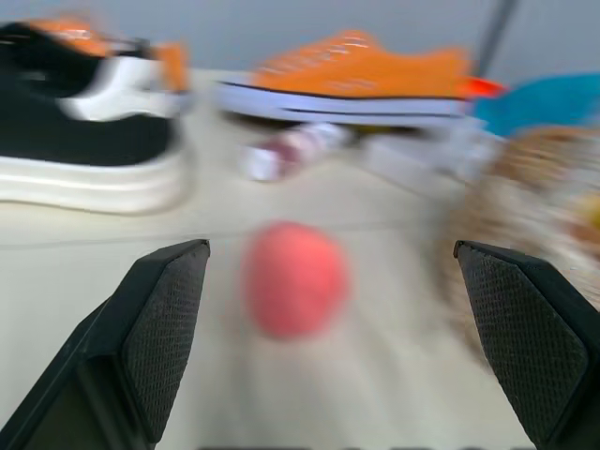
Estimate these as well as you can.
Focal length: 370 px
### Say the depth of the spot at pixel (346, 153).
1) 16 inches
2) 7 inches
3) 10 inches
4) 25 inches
1)

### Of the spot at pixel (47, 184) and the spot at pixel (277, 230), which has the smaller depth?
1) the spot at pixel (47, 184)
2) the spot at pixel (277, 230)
2)

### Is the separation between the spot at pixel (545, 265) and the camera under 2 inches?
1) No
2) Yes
1)

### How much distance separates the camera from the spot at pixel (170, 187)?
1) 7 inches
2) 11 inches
2)

